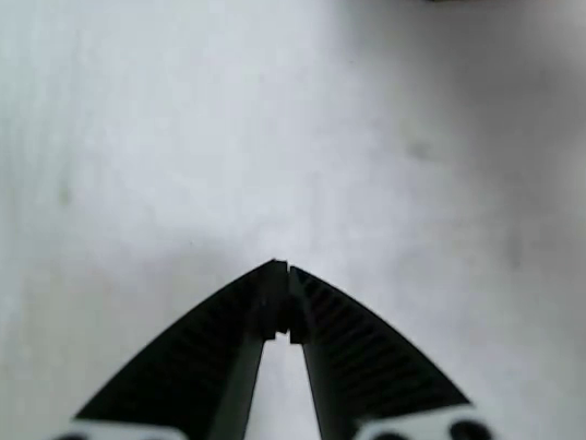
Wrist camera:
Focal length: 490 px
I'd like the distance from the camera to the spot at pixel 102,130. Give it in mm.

179 millimetres

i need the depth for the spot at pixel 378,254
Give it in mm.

156 millimetres

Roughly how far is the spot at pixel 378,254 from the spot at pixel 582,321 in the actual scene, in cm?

6.2 centimetres

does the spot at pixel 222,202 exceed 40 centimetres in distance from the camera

nope

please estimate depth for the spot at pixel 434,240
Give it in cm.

15.5 centimetres

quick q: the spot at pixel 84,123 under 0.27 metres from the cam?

yep

